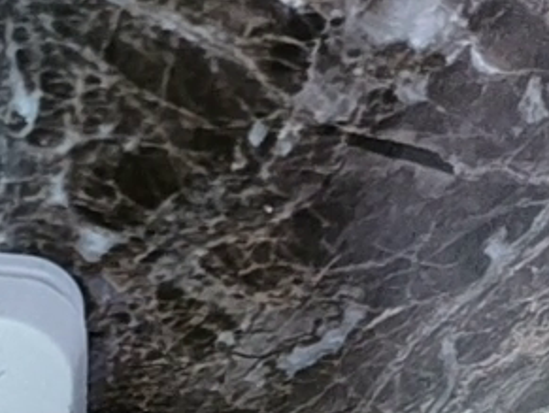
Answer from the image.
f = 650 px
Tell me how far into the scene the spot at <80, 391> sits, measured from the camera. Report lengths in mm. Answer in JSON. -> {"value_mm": 80}
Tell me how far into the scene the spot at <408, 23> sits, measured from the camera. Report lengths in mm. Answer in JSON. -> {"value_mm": 81}
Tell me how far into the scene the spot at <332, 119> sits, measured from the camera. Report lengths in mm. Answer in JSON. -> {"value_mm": 84}
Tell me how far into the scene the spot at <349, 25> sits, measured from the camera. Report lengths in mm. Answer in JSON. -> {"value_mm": 80}
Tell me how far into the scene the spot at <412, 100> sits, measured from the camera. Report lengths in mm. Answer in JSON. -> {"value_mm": 86}
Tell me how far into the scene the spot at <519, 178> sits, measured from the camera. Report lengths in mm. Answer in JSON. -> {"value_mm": 94}
